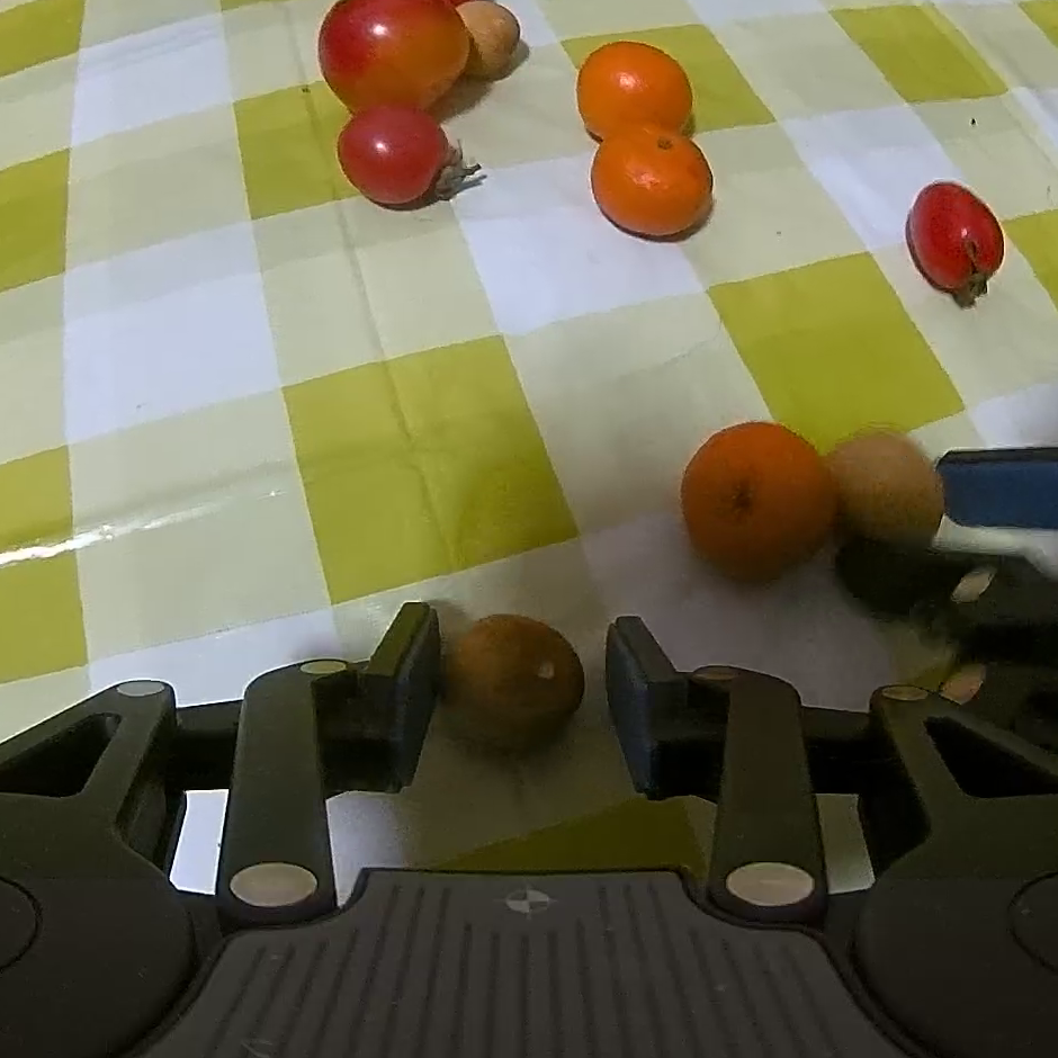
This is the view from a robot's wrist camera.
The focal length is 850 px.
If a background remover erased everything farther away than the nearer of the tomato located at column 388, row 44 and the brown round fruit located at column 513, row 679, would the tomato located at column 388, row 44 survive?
No.
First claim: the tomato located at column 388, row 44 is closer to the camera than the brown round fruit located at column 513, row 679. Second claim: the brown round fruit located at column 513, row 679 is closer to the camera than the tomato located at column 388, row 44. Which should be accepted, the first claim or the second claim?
The second claim.
